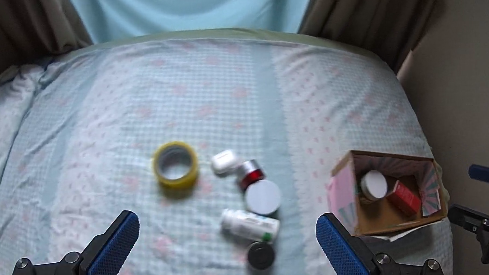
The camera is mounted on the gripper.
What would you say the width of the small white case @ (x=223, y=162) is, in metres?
Around 0.063m, I'd say.
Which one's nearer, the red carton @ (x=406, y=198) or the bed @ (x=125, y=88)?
Looks like the red carton.
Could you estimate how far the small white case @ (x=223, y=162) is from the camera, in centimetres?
Its depth is about 47.3cm.
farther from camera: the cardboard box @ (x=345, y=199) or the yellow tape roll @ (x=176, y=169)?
I think the yellow tape roll.
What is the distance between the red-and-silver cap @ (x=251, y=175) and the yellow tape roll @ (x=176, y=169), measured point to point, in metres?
It comes to 0.174m.
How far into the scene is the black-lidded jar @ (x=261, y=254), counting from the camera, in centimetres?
Roughly 35.3cm from the viewpoint.
